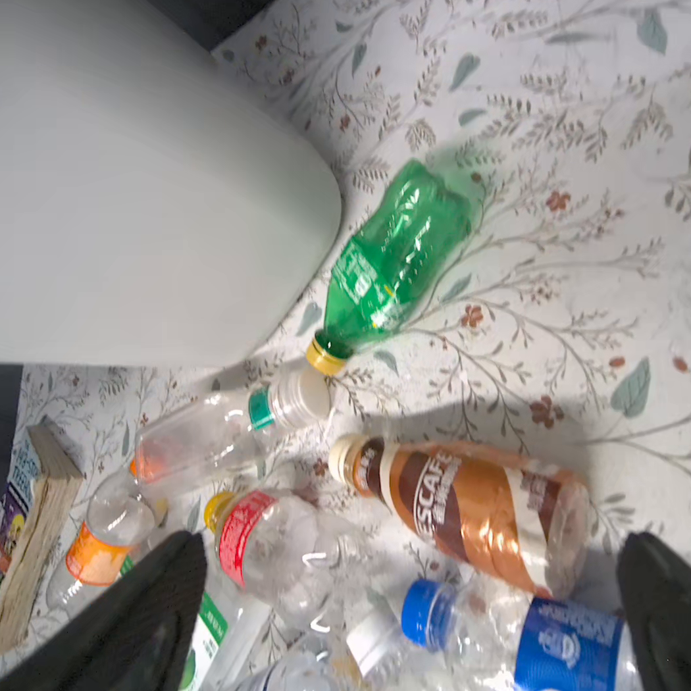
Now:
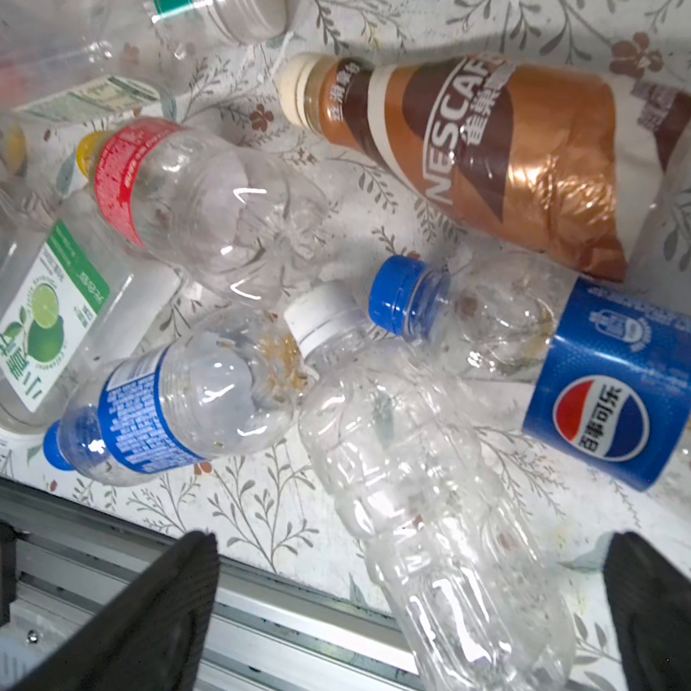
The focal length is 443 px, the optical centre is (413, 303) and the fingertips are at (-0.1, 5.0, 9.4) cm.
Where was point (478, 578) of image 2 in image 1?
out of view
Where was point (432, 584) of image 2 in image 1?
out of view
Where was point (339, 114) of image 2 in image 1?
[365, 482]
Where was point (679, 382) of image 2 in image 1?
out of view
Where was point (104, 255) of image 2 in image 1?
[224, 597]
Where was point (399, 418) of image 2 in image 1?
out of view
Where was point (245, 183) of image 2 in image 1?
[311, 548]
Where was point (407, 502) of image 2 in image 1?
out of view
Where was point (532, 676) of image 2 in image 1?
out of view
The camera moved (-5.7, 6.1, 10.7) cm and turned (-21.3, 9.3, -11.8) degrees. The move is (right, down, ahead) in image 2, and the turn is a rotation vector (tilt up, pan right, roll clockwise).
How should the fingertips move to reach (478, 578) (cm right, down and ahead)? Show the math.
Same point in image 1: out of view, so can't triangulate
Depth by eye ≈ 15.4 cm
Right of the camera ≈ 2.3 cm
Down from the camera ≈ 9.0 cm
Offset = (right, down, depth) - fingertips = (2.3, 9.0, 15.4) - (-0.1, 5.0, 9.4) = (2.4, 4.0, 6.0) cm
Is that point where the fingertips would close? no
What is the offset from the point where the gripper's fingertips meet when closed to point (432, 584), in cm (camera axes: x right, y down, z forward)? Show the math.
Same point in image 1: out of view, so can't triangulate
Depth by eye ≈ 15.3 cm
Right of the camera ≈ 0.7 cm
Down from the camera ≈ 9.1 cm
Offset = (right, down, depth) - fingertips = (0.7, 9.1, 15.3) - (-0.1, 5.0, 9.4) = (0.8, 4.1, 5.9) cm
Is that point where the fingertips would close? no
